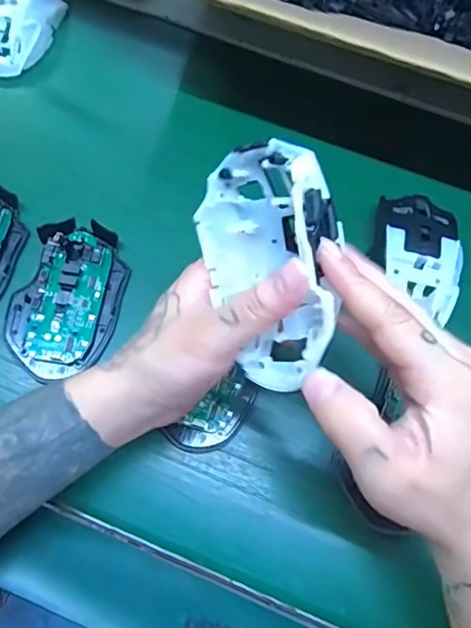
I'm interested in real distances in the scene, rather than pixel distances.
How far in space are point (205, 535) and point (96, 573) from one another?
7.2 centimetres

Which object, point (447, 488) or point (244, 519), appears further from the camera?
point (244, 519)

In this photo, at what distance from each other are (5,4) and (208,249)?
1.060 ft

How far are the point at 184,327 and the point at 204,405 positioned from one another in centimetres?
10.7

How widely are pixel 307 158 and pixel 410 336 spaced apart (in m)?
0.089

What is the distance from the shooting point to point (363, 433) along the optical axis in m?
0.213

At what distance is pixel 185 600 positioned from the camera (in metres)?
0.312

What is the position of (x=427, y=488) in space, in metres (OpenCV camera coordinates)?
(0.080, 0.073, 0.219)

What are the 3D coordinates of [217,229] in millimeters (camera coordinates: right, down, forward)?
(-9, -44, 272)

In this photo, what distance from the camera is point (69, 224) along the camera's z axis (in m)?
0.385

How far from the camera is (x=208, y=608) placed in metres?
0.310

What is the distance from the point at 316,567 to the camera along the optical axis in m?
0.324

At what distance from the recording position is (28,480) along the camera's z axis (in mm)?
269

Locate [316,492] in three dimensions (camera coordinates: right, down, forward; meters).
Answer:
(0.052, 0.115, 0.335)

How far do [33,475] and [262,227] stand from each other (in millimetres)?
178

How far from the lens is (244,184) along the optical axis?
0.863 ft

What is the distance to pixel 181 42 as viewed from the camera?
0.500 metres

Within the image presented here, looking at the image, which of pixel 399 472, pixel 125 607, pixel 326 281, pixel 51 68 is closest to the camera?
pixel 399 472

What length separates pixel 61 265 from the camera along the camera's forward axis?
0.371 metres

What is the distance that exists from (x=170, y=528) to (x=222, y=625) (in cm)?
6.3

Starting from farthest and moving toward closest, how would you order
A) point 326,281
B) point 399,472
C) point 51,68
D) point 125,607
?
point 51,68
point 125,607
point 326,281
point 399,472

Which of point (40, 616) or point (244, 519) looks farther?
point (40, 616)

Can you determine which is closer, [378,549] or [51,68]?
[378,549]
